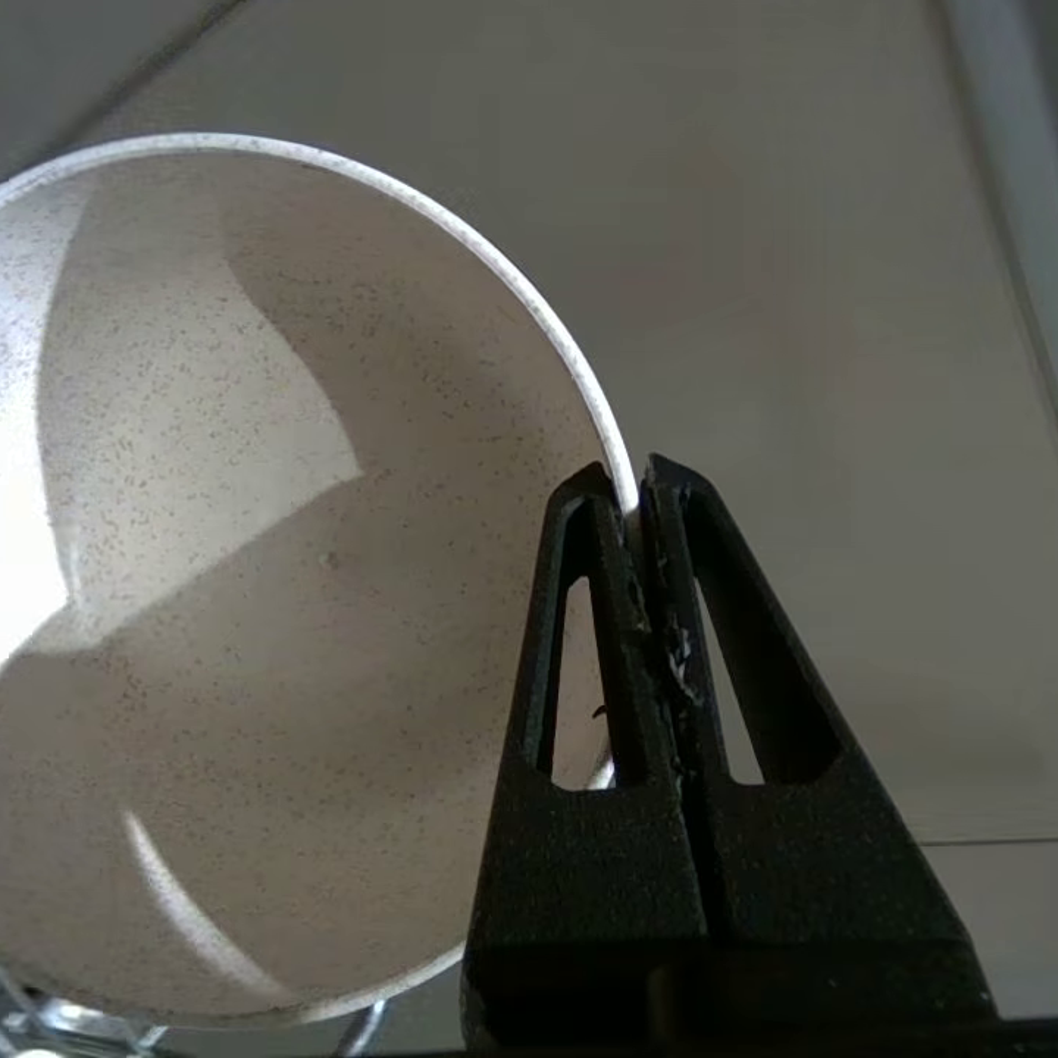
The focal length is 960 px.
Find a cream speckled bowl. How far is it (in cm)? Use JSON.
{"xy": [191, 587], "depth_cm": 18.5}
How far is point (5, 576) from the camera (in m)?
0.17
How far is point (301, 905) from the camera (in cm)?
15.8
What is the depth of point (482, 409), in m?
0.17
